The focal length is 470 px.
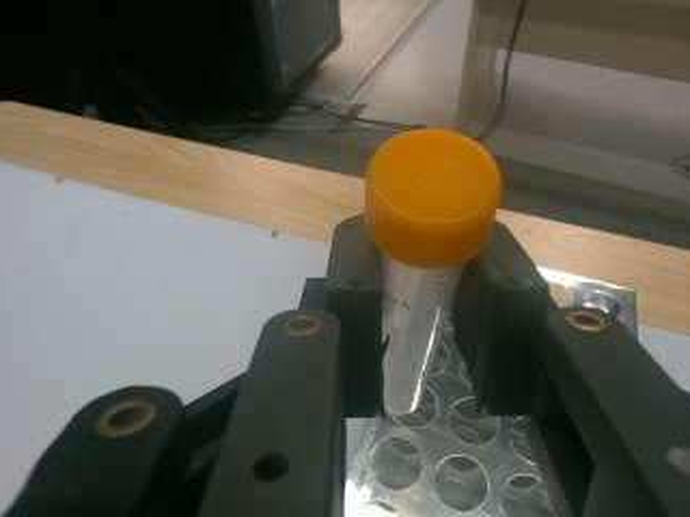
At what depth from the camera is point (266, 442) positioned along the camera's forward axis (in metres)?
0.052

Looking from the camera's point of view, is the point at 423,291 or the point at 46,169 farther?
the point at 46,169

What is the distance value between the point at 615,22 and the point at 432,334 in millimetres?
1366

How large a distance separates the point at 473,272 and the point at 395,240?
18mm

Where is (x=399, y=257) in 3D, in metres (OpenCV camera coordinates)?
(0.010, 0.000, 0.081)

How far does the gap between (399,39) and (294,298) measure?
214.4 cm

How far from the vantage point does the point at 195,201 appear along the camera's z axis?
410 mm

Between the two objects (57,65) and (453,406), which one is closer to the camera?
(453,406)

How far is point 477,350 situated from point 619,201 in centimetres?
155.2

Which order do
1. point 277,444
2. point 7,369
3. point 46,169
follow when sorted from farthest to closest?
point 46,169 > point 7,369 > point 277,444

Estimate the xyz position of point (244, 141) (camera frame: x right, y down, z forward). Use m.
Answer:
(-0.335, -0.398, 1.619)

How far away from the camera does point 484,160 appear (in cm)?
7.8

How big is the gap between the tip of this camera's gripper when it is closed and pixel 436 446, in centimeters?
8.9

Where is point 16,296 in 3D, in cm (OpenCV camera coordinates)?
(-21.6, 2.5, 32.7)

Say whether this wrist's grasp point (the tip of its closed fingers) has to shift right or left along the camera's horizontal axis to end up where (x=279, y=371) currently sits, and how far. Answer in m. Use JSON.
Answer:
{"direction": "left", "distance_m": 0.027}

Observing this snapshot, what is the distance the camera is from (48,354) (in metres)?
0.295

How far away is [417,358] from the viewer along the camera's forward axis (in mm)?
108

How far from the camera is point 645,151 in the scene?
1.547 metres

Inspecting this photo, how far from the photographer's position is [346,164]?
1528mm

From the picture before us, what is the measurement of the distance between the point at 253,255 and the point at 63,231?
148mm

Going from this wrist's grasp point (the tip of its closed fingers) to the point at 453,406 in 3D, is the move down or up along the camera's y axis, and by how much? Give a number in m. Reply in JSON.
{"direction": "down", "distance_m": 0.051}

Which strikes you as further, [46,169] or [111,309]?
[46,169]

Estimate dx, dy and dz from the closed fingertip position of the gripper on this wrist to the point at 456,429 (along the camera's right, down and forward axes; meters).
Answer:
(0.024, 0.059, 0.064)

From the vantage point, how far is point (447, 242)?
0.249ft

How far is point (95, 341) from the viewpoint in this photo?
11.76 inches

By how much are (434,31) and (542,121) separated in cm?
85.7

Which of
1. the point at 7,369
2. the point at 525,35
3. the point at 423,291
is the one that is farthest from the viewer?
the point at 525,35
